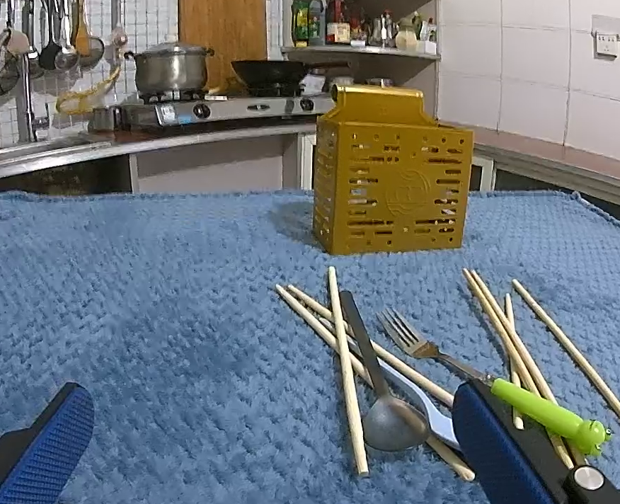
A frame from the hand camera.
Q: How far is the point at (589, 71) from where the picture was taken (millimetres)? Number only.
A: 1384
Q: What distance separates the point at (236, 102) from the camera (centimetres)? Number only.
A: 133.7
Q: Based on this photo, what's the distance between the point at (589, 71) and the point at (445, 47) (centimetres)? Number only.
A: 72.4
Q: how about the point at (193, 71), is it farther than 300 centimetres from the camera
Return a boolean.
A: false
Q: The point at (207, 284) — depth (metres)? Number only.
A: 0.363
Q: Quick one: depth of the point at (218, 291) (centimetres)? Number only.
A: 35.2
